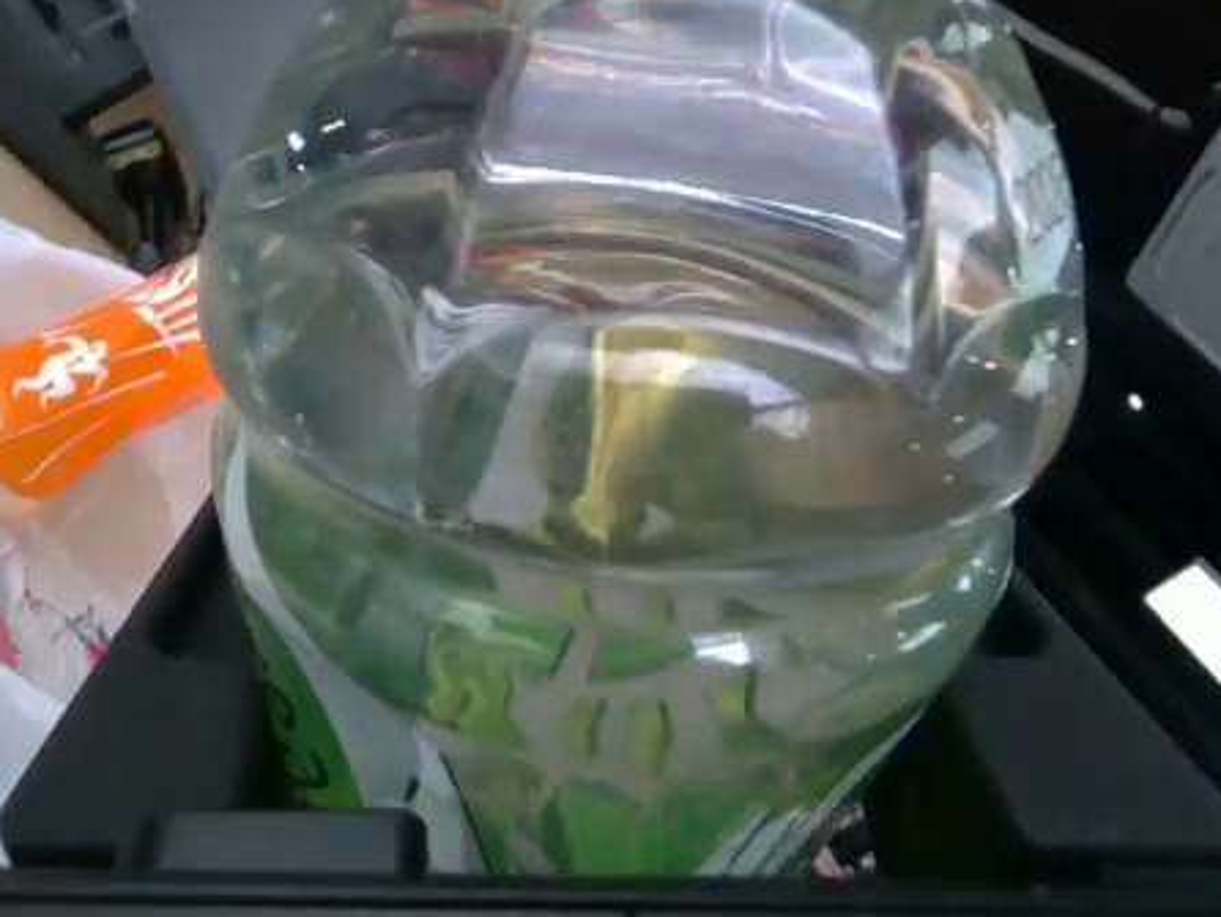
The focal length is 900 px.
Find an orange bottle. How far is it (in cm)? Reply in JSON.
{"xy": [50, 395], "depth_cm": 34.7}
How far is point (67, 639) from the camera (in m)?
0.372
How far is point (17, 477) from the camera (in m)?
0.355
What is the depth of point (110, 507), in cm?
43.7
